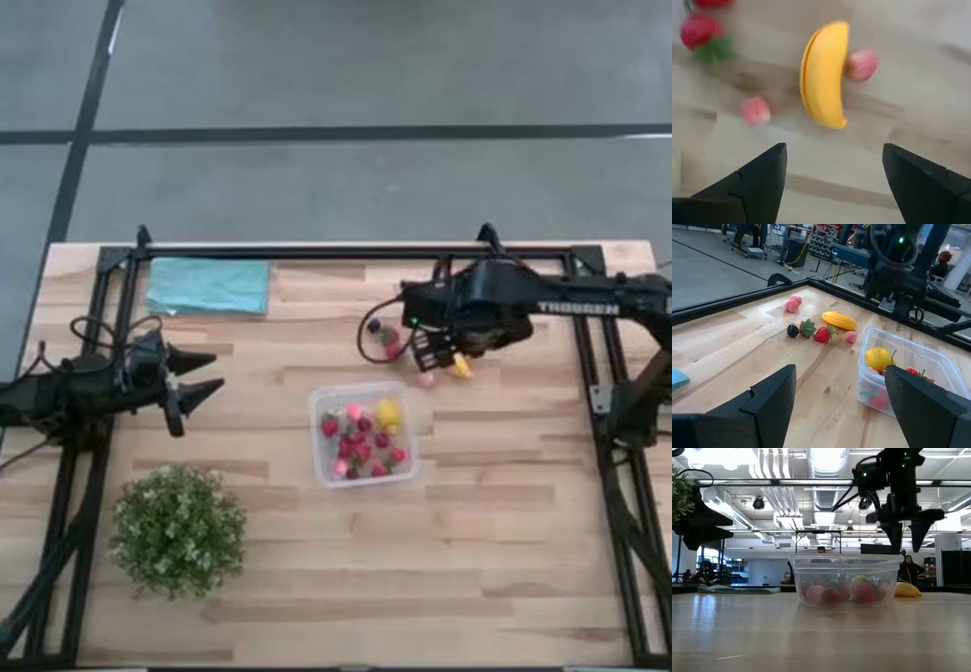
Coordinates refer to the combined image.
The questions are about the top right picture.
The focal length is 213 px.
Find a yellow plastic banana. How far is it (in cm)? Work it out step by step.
Pixel: (825, 74)
Edges: (822, 125), (825, 24)
Apparent size = sqrt((825 - 822)^2 + (125 - 24)^2) = 101 px
Actual size ≈ 8.6 cm
Distance from the camera = focal length * actual size / apparent size = 213 * 8.6 / 101 = 18.1 cm
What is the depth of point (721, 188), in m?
0.06
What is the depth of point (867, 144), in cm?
22.7
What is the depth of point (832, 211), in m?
0.24
